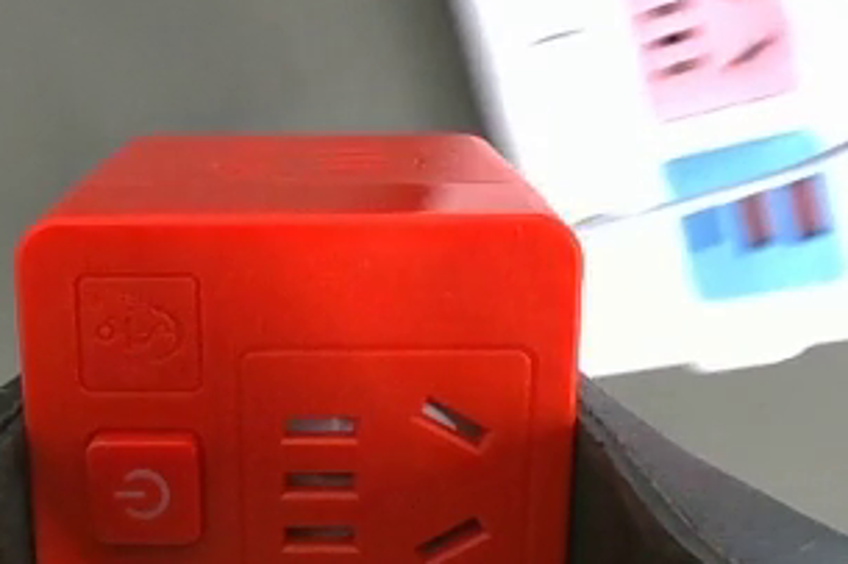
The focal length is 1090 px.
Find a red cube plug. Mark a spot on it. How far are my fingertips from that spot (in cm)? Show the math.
Where the fingertips would meet: at (301, 389), depth ≈ 14.9 cm
Red cube plug: at (301, 343), depth ≈ 11.0 cm
Ahead = object depth - fingertip depth = 11.0 - 14.9 = -3.9 cm
Right of the fingertips ≈ 0.0 cm
Down from the fingertips ≈ -1.0 cm
Distance = sqrt(ahead^2 + right^2 + down^2) = sqrt((-3.9)^2 + 0.0^2 + (-1.0)^2) = 4.0 cm
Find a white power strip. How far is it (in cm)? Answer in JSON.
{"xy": [674, 37], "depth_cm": 26.0}
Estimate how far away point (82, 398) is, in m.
0.111
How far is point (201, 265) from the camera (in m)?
0.109
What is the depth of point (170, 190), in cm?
12.1
